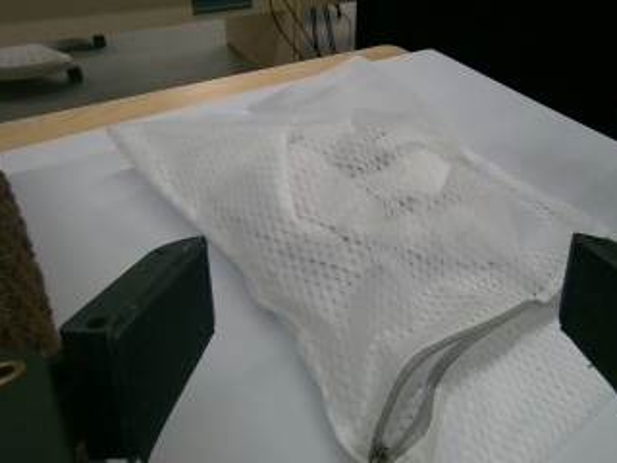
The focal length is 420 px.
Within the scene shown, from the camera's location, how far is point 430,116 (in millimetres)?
381

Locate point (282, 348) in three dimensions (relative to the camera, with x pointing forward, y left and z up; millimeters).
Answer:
(245, 15, -68)

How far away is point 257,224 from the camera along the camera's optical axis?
0.260 m

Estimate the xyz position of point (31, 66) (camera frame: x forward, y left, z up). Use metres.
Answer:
(1.565, 0.978, 0.587)

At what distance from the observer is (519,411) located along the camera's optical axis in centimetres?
21.9

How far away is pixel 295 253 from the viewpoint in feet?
0.808

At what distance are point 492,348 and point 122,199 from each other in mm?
285

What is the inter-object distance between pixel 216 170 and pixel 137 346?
23.8 cm

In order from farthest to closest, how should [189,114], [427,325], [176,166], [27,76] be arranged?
[27,76] → [189,114] → [176,166] → [427,325]

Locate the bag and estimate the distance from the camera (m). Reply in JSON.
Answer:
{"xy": [369, 215], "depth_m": 0.261}

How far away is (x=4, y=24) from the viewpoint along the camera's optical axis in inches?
45.90

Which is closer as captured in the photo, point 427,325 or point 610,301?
point 610,301

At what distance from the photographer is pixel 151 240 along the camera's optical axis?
0.304 meters

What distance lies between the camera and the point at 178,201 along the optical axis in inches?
12.10

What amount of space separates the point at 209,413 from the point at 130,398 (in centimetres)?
16.7

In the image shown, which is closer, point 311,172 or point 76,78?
point 311,172

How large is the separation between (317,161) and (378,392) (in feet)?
0.479

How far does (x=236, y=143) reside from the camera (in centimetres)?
29.6
